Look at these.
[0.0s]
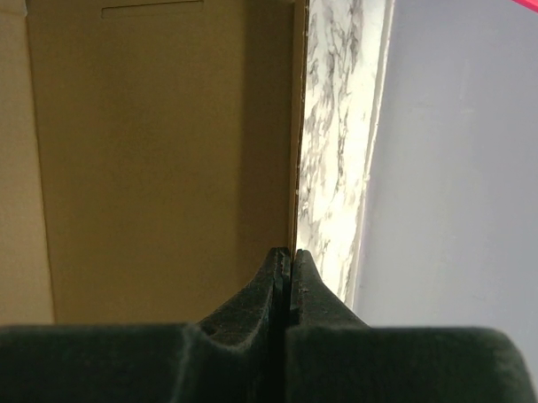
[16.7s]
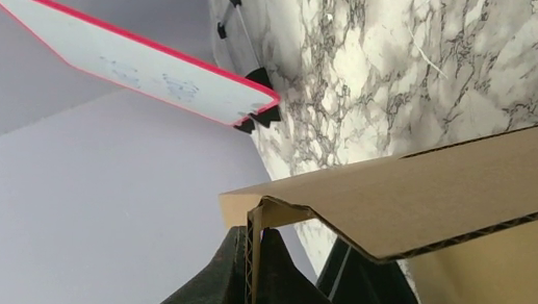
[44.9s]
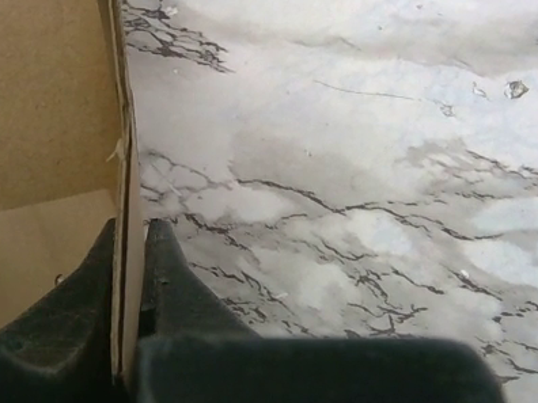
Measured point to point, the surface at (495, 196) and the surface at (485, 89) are 1.6 in apart.
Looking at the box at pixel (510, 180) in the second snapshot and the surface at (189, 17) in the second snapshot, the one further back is the surface at (189, 17) in the second snapshot.
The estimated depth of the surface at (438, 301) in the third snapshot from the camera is 7.7 in.
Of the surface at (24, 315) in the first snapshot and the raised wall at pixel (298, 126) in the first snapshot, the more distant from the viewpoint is the surface at (24, 315) in the first snapshot.
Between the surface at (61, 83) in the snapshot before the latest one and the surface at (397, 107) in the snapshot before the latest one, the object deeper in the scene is the surface at (61, 83) in the snapshot before the latest one.
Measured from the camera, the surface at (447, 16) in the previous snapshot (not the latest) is 8.9 in away.
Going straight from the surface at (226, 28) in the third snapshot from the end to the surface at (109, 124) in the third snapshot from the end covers 2.8 in.
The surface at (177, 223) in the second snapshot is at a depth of 31.4 in.
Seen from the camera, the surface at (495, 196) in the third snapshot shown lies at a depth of 8.2 in.
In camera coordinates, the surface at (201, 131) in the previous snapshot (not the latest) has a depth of 34.2 in.
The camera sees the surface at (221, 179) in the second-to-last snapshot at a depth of 32.8 in.
